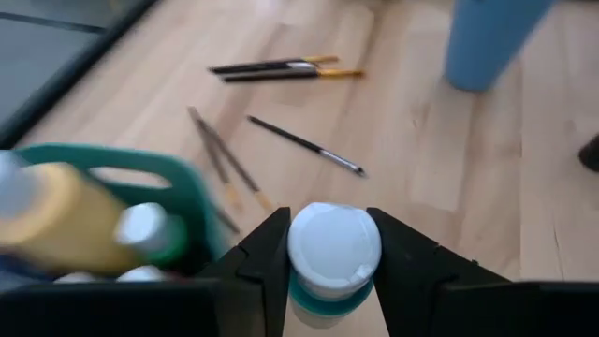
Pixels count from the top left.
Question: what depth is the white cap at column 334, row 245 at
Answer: 8.7cm

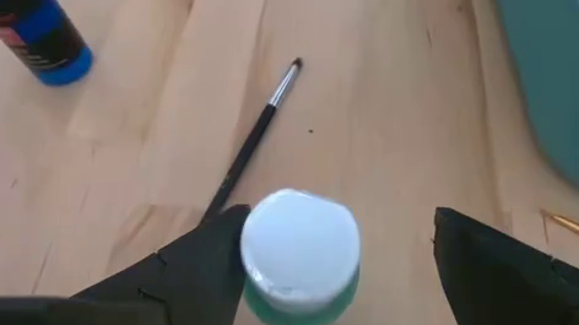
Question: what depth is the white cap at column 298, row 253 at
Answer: 8.9cm

